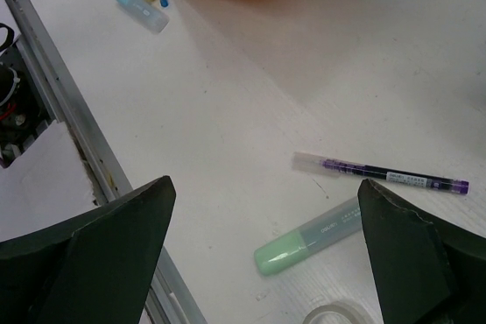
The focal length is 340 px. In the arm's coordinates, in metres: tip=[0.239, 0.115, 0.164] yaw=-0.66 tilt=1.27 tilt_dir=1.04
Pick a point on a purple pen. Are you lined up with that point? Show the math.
Purple pen: at (380, 172)
Going straight down, the gripper lands at: (337, 227)
Error right in the image ≈ 0.035 m
Error up in the image ≈ 0.043 m
Image right, in the arm's axes = (cos(yaw), sin(yaw)) = (cos(-0.66), sin(-0.66)) = (0.790, -0.613)
Image up, in the arm's axes = (-sin(yaw), cos(yaw)) = (0.613, 0.790)
Move = error right × image right + error up × image up = 0.035 × (0.790, -0.613) + 0.043 × (0.613, 0.790) = (0.054, 0.013) m
Goal = tip + move = (0.239, 0.115) + (0.054, 0.013) = (0.293, 0.128) m
Distance to move = √(0.054² + 0.013²) = 0.056 m
Lined up (within 0.02 m)? 0.056 ≥ 0.02, so no
